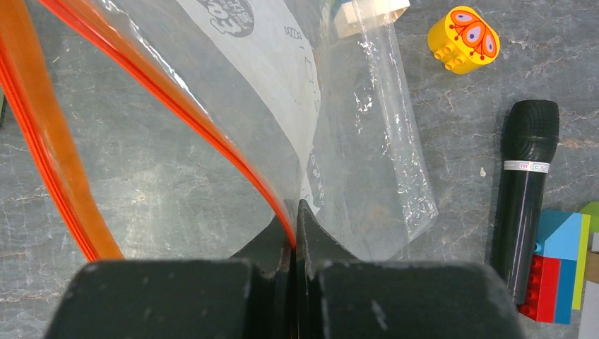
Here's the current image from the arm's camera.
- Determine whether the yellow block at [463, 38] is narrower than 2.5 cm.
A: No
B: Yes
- A
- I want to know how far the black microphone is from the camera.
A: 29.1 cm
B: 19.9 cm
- A
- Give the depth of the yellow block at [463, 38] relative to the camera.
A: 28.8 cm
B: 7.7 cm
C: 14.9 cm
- A
